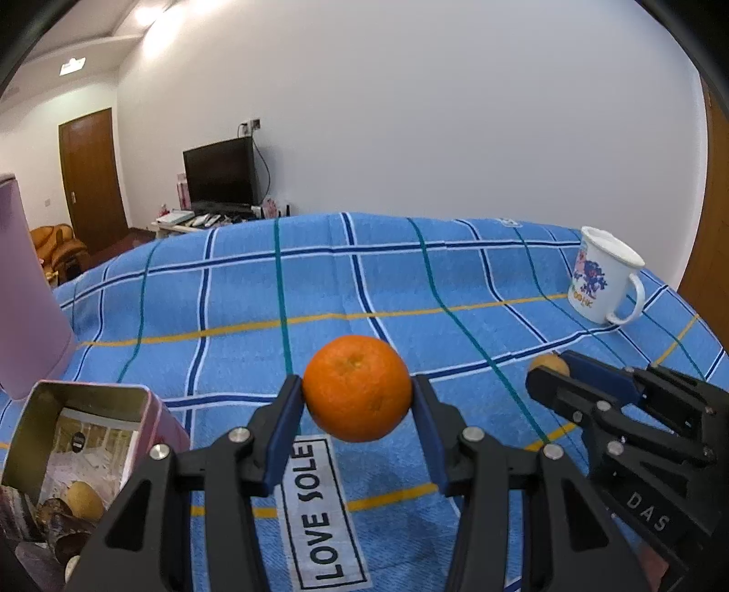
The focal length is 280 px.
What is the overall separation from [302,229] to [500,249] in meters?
0.24

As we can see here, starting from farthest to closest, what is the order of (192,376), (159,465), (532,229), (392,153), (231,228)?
(392,153) > (532,229) > (231,228) > (192,376) > (159,465)

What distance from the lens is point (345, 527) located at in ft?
0.36

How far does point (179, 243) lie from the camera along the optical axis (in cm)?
26.8

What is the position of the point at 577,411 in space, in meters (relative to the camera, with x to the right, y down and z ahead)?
(0.095, 0.043, 0.086)

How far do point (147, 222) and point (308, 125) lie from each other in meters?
2.73

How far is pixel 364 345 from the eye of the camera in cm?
11.3

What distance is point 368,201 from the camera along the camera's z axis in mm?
1339

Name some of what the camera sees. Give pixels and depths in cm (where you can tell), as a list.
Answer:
- brownish fruit (82, 501)
- open tin (86, 437)
- orange (357, 394): 10.0 cm

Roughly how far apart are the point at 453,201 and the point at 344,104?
2.378 feet

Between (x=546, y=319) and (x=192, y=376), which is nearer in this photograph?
(x=192, y=376)

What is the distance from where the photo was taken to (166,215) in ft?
5.90

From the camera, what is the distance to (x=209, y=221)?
158.8cm

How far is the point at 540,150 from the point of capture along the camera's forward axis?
0.83 m

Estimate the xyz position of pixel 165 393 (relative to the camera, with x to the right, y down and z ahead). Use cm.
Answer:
(-14.8, 6.3, 17.2)

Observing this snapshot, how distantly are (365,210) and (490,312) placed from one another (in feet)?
4.03

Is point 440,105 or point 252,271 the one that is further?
point 440,105

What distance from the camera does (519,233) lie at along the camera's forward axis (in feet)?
1.06
